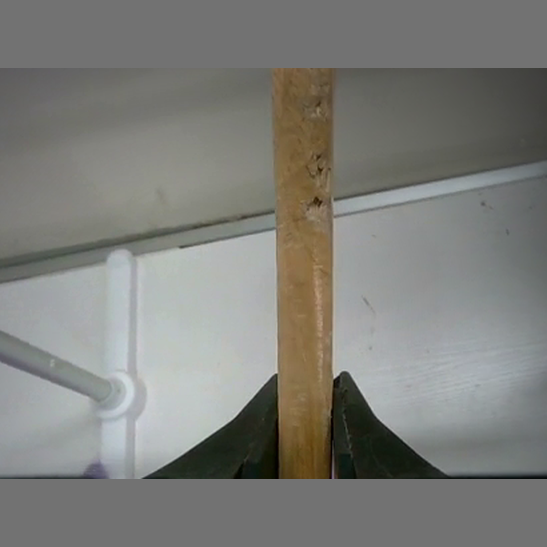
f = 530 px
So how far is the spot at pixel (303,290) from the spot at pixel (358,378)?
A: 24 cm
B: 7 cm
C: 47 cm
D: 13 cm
C

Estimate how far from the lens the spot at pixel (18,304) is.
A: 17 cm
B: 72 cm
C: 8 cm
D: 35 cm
B

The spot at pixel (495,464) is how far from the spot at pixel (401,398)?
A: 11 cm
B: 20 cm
A

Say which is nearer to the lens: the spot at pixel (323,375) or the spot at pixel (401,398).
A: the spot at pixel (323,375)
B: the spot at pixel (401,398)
A

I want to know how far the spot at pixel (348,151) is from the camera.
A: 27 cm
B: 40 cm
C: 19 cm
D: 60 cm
D

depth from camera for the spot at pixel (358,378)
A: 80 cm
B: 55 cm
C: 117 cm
B

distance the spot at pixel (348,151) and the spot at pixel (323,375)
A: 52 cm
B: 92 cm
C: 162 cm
A

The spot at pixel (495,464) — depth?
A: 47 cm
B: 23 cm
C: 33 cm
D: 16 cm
A

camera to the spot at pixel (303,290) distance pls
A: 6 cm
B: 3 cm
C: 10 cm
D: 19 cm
C

